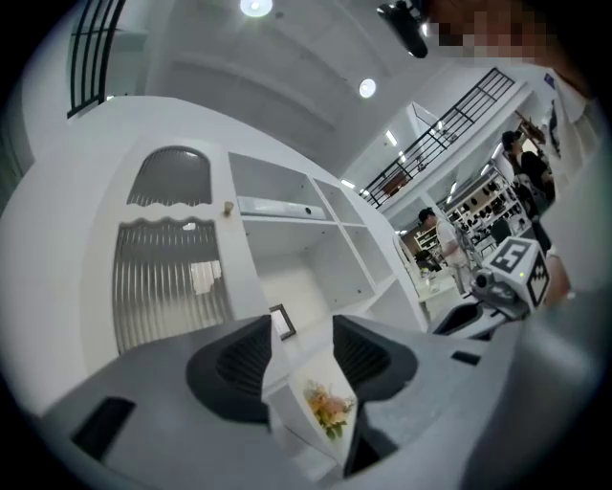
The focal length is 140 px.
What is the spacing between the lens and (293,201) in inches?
30.15

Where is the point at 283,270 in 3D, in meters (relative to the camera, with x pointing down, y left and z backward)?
(0.103, 0.092, -0.591)

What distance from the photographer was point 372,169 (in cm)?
505.3

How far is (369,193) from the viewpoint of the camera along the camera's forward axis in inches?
177.34

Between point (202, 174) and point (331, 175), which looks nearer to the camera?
point (202, 174)

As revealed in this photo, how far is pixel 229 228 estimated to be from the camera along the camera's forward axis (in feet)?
0.891

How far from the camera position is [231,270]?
0.234 metres

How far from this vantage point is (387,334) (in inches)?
2.45

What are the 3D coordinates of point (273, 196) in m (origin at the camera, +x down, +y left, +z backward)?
(-0.254, 0.164, -0.716)

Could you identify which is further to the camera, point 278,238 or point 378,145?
point 378,145

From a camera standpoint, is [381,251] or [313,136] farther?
[313,136]

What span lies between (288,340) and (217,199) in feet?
1.448

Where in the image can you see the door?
(168, 277)

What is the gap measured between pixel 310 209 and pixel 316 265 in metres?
0.286

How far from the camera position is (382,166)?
482.5 cm

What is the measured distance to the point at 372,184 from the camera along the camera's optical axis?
14.726 feet

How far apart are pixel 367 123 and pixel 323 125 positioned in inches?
58.07

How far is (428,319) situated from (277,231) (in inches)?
80.04
